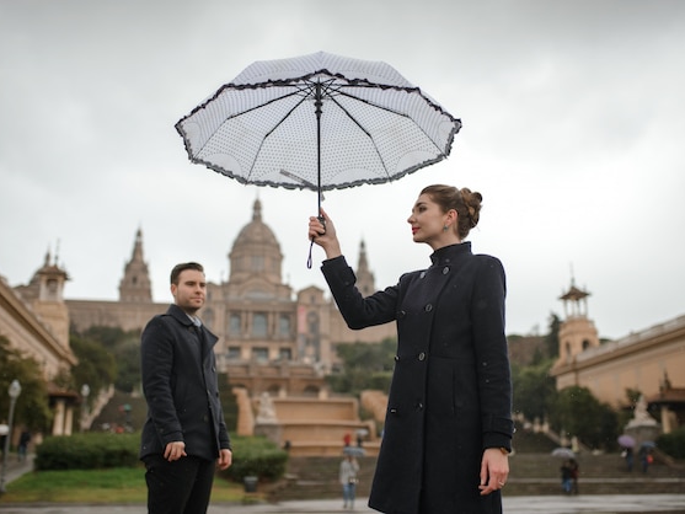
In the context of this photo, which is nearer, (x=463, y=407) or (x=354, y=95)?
(x=463, y=407)

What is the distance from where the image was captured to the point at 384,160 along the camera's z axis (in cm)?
464

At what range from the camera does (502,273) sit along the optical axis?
3.49 m

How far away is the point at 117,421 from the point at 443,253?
149 ft

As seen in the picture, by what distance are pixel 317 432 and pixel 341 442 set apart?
3.81 ft

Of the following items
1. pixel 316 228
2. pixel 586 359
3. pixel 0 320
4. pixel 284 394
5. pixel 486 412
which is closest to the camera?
pixel 486 412

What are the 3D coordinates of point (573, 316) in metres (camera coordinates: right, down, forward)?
(14.41, 3.71, 49.43)

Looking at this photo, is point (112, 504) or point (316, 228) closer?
point (316, 228)

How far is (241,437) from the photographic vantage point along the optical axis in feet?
108

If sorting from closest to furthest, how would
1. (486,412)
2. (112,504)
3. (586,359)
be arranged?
(486,412) → (112,504) → (586,359)

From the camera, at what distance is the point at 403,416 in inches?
131

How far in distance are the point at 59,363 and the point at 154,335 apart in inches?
1807

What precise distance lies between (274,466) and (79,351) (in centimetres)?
3579

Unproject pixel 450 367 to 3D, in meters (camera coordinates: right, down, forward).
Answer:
(0.45, 0.46, 3.28)

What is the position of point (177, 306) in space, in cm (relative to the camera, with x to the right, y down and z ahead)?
(-101, 30, 481)

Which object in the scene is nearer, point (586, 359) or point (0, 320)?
point (0, 320)

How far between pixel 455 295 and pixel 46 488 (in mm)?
16974

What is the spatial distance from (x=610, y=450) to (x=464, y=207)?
35.0m

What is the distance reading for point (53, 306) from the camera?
50.7 meters

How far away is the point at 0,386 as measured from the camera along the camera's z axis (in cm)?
2359

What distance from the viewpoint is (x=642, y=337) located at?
37.9m

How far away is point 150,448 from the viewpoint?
4.30 meters

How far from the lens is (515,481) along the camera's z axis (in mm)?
21941
